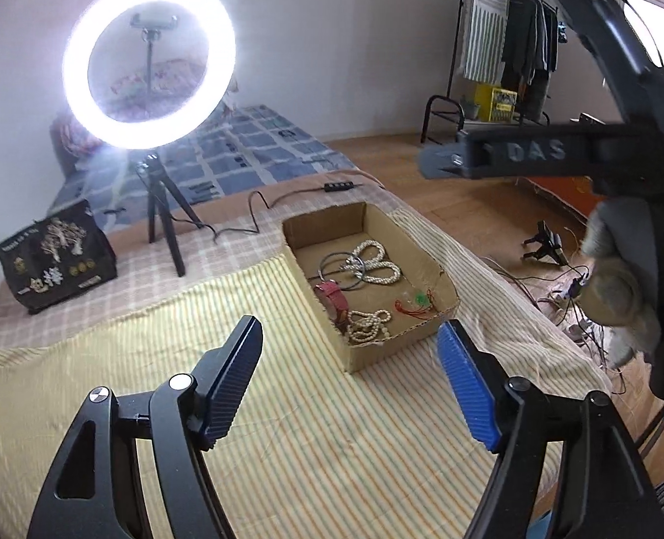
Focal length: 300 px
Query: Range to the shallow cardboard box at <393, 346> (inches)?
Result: Approx. 13.5 in
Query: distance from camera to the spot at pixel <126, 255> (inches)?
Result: Approx. 19.3 in
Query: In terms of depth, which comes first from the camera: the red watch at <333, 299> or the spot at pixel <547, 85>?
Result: The red watch at <333, 299>
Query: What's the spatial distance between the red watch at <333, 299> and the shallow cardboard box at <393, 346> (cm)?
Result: Approx. 9.1 cm
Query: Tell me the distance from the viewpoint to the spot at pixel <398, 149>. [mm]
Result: Approx. 1803 mm
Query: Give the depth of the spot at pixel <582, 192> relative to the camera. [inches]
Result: Approx. 44.0 in
